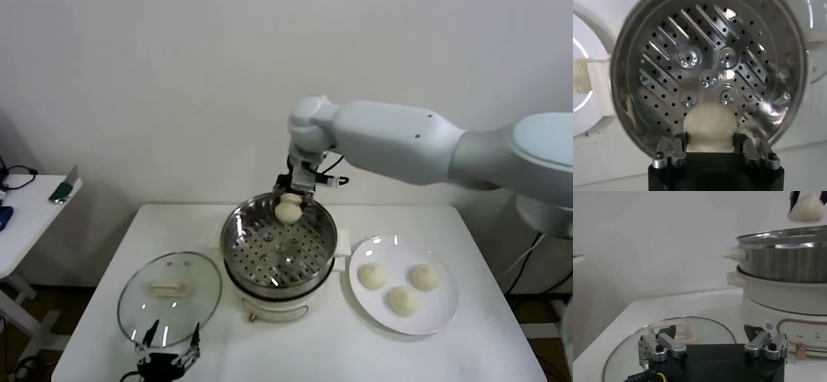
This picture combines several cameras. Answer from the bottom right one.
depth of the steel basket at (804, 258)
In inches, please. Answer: 10.1
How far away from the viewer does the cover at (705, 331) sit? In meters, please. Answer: 0.435
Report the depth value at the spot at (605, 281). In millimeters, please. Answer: 718
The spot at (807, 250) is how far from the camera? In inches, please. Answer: 9.9
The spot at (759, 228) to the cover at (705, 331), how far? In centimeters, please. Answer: 44.6
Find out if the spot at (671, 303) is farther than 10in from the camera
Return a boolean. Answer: true
